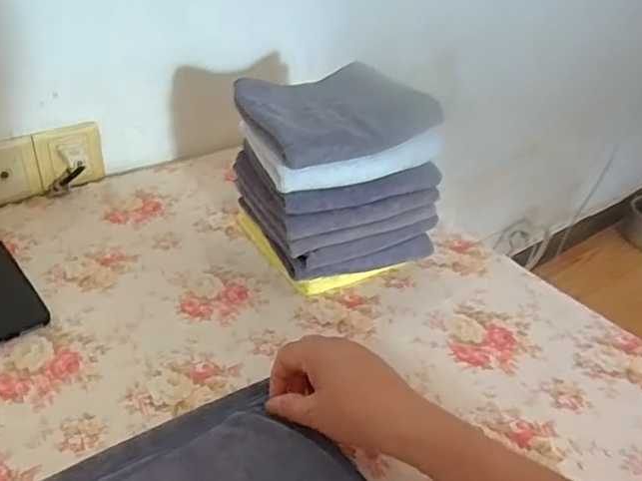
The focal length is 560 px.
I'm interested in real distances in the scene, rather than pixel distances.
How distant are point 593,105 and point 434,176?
130.3 cm

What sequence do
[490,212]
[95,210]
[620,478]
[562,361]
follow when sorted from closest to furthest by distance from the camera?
[620,478] → [562,361] → [95,210] → [490,212]

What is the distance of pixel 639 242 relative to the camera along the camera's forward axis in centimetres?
212.8

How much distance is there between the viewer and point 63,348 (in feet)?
1.680

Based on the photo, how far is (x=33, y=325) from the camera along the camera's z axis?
0.528m

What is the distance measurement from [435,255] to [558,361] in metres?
0.185

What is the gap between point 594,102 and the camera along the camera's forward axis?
65.92 inches

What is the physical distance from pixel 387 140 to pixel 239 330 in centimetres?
24.4

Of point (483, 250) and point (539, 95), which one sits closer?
point (483, 250)

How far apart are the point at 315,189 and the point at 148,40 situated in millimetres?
351

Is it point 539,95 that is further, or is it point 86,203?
point 539,95

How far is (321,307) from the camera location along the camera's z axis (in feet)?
1.945

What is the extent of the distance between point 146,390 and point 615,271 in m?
1.643

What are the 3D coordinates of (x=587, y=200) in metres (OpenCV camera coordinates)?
(0.821, -0.125, 1.789)

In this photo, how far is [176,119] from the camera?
0.793m

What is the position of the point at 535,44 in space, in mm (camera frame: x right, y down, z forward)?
(577, -530, 1551)

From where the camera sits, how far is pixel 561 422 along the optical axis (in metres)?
0.505

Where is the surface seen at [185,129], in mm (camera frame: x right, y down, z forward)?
(-199, -163, 804)

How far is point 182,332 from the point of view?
1.784 ft

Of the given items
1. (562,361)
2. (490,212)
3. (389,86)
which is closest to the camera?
(562,361)

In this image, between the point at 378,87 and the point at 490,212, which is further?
the point at 490,212

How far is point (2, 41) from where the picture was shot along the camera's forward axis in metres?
0.623

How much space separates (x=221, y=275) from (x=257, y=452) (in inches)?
9.28
